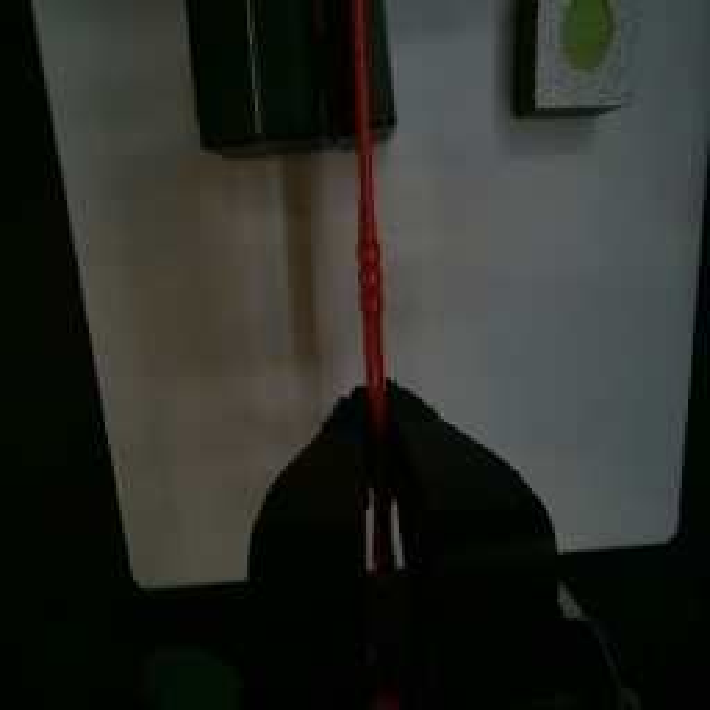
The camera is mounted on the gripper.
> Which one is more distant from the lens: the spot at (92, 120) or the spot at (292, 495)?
spot at (92, 120)
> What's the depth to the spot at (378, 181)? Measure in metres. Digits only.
0.177
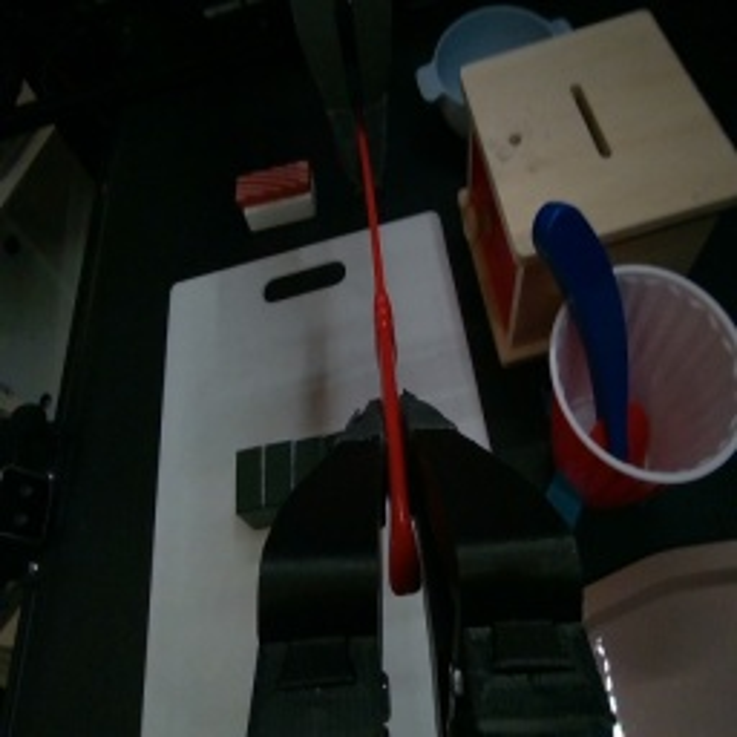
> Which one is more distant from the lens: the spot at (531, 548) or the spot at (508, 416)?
spot at (508, 416)
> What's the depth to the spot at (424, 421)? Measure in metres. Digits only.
0.116
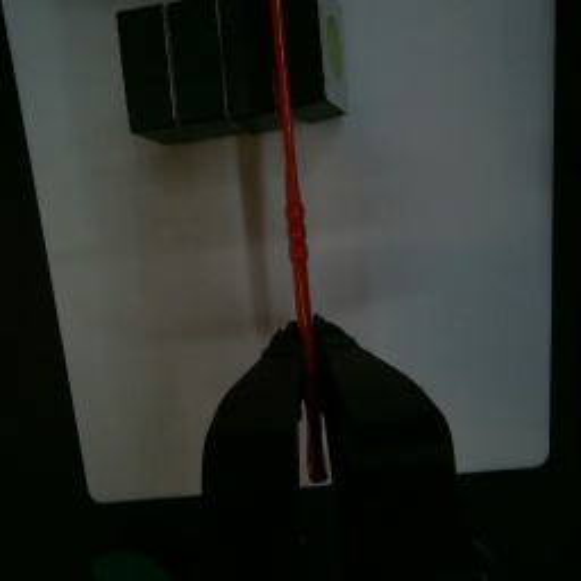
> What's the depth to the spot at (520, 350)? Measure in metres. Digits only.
0.183
